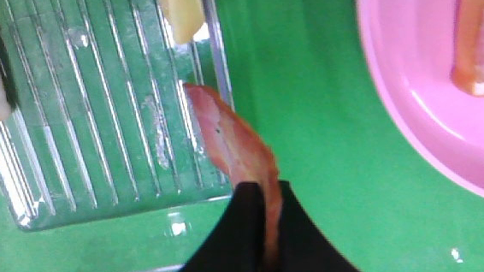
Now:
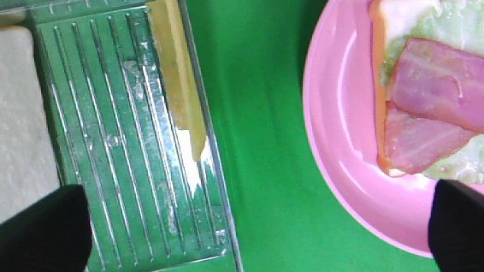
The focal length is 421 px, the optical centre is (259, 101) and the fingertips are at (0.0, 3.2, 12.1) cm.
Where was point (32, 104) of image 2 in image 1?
out of view
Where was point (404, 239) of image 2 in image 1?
out of view
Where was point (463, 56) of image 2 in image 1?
out of view
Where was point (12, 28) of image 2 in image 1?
out of view
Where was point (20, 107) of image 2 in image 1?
out of view
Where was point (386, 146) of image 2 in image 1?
[477, 49]
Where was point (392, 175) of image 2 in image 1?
[476, 94]
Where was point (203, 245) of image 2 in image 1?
[203, 182]
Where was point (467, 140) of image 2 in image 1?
out of view
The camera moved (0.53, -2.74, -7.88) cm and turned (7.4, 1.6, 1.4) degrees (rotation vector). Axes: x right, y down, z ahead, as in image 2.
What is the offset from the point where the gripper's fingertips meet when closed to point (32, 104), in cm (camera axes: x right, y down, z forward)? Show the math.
Match in image 1: out of view, so can't triangulate
Estimated depth ≈ 24.5 cm
Right of the camera = (x - centre x) × depth / focal length = (32 - 259) × 24.5 / 421 = -13.2 cm
Down from the camera = (y - centre y) × depth / focal length = (104 - 101) × 24.5 / 421 = 0.2 cm
From the fingertips = (right, down, depth) - fingertips = (-13.2, 0.2, 24.5) - (0.0, 3.2, 12.1) = (-13.2, -3.0, 12.4) cm
Would closing now pinch that exact spot? no
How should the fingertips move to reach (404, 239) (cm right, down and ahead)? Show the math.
Match in image 1: out of view, so can't triangulate
Estimated depth ≈ 26.6 cm
Right of the camera = (x - centre x) × depth / focal length = (404 - 259) × 26.6 / 421 = 9.2 cm
Down from the camera = (y - centre y) × depth / focal length = (239 - 101) × 26.6 / 421 = 8.7 cm
From the fingertips = (right, down, depth) - fingertips = (9.2, 8.7, 26.6) - (0.0, 3.2, 12.1) = (9.2, 5.5, 14.5) cm
Would closing now pinch that exact spot? no
